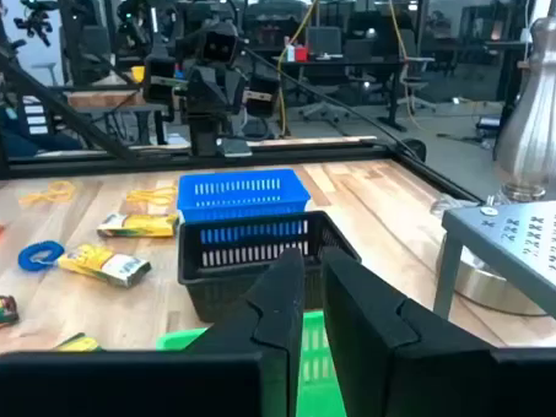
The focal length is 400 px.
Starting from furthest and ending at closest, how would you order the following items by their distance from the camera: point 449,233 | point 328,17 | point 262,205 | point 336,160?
point 328,17
point 336,160
point 262,205
point 449,233

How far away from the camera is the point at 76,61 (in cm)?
234.0

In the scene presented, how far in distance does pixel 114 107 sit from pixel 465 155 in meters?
3.032

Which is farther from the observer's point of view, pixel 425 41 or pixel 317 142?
pixel 425 41

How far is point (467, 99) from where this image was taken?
4.579 metres

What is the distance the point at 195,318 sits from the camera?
35.7 centimetres

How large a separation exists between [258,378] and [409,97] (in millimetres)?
4847

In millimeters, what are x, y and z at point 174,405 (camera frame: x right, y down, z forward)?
(-9, 18, 36)

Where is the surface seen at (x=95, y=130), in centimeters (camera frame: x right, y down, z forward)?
(-31.3, -13.4, 68.1)

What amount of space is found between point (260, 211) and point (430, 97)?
458.1 cm

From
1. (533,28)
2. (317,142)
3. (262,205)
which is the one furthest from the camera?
(317,142)

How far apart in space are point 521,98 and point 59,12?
2600 mm

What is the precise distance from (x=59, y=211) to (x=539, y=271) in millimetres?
579

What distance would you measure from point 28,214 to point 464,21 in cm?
483.1

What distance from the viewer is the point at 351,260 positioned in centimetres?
9.6

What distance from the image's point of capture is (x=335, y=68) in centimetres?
409.9

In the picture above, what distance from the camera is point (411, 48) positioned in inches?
167.85

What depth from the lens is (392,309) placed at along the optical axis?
69 mm

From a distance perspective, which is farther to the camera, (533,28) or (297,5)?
(297,5)

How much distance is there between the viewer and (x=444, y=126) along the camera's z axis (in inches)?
170.73

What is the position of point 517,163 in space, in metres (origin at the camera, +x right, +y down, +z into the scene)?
(0.212, -0.040, 0.349)

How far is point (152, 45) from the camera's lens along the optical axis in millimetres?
558
